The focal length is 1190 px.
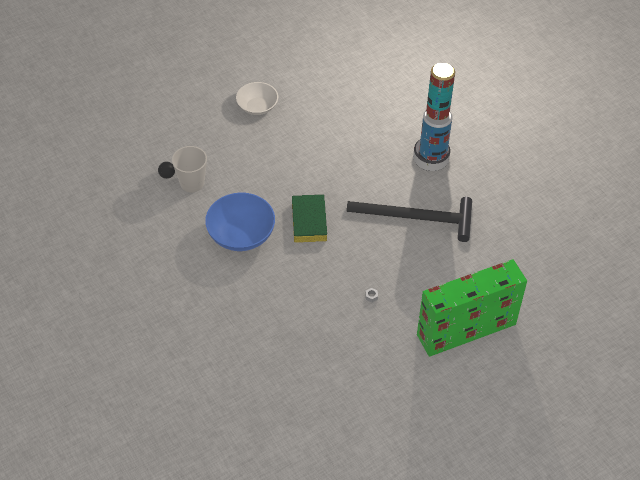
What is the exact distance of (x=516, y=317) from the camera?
249.5 cm

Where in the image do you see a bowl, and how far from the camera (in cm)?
[240,221], 267.7 cm

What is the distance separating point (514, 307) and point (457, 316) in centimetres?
14.5

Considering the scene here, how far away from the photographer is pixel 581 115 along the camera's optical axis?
9.474ft

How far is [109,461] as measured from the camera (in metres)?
2.32

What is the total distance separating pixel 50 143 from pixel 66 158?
6.4 centimetres

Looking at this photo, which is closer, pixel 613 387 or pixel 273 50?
pixel 613 387

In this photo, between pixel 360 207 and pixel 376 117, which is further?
pixel 376 117

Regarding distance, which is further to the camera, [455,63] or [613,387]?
[455,63]

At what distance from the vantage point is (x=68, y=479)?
7.541 ft

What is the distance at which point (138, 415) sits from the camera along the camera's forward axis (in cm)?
238.4

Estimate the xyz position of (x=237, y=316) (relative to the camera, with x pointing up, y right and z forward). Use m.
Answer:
(-0.163, -0.176, 2.528)

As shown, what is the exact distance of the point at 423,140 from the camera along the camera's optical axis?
106.75 inches

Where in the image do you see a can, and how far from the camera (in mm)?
(440, 91), 2583 mm

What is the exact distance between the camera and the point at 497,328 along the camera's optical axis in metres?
2.50

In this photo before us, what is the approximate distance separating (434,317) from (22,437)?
85.0 centimetres

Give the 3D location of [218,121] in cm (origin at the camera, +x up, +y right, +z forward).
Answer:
(28.6, -24.5, 286.5)

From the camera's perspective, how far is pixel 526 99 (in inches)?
114.89

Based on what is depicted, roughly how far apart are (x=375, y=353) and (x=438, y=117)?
0.56 metres
